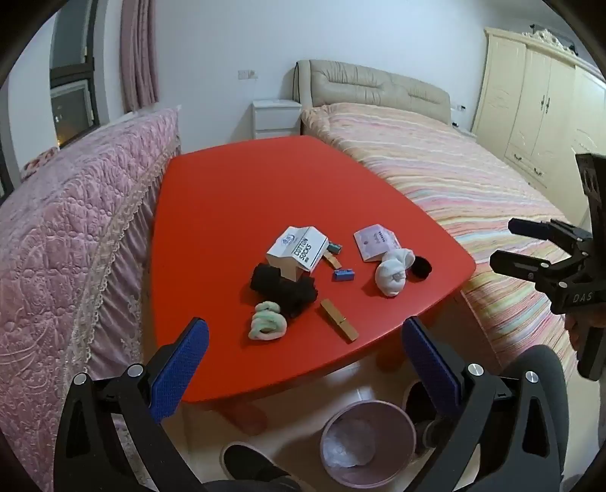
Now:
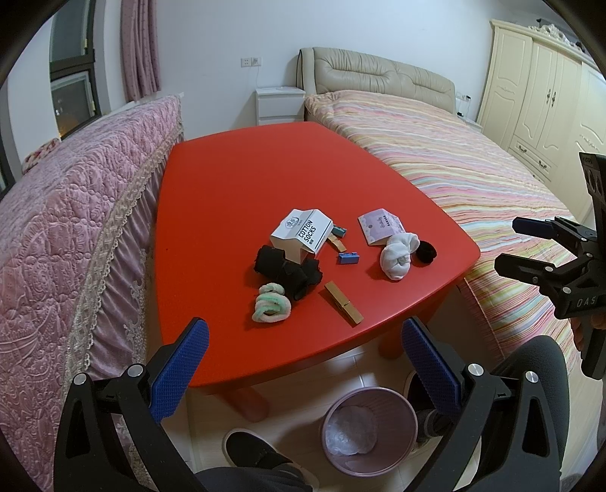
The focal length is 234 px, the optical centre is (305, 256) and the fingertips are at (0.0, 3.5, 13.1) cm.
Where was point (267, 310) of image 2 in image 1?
[263, 328]
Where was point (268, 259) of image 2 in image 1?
[264, 277]
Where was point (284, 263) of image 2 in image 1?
[280, 281]
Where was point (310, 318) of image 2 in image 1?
[306, 335]
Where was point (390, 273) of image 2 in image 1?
[385, 290]
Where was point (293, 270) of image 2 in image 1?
[289, 288]
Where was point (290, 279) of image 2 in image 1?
[286, 297]
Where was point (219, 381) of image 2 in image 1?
[216, 397]
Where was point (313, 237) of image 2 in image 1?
[309, 255]
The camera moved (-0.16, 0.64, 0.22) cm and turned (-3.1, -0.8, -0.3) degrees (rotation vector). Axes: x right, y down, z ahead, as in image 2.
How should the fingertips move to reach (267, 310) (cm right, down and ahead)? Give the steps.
In image 1: (263, 328)
Lens distortion: small
Without the rotation = (263, 328) rotated by (3.1, 0.8, 0.3) degrees = (267, 314)
Disparity in y = 314 - 310 = 4 px, too small to triangulate
Depth ≈ 23.1 cm
Right of the camera ≈ -3.9 cm
Down from the camera ≈ 5.4 cm
From the fingertips = (right, down, depth) - fingertips = (-3.9, 5.4, 23.1) - (0.0, 3.5, 13.1) = (-3.9, 1.9, 10.0) cm
If I closed now, would that point be between the fingertips? no
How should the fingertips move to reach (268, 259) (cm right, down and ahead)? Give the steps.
In image 1: (264, 277)
Lens distortion: small
Without the rotation = (264, 277) rotated by (3.1, 0.8, 0.3) degrees = (267, 264)
Disparity in y = 264 - 259 = 5 px, too small to triangulate
Depth ≈ 26.6 cm
Right of the camera ≈ -4.3 cm
Down from the camera ≈ 0.2 cm
From the fingertips = (right, down, depth) - fingertips = (-4.3, 0.2, 26.6) - (0.0, 3.5, 13.1) = (-4.3, -3.3, 13.5) cm
If I closed now, would that point be between the fingertips? no
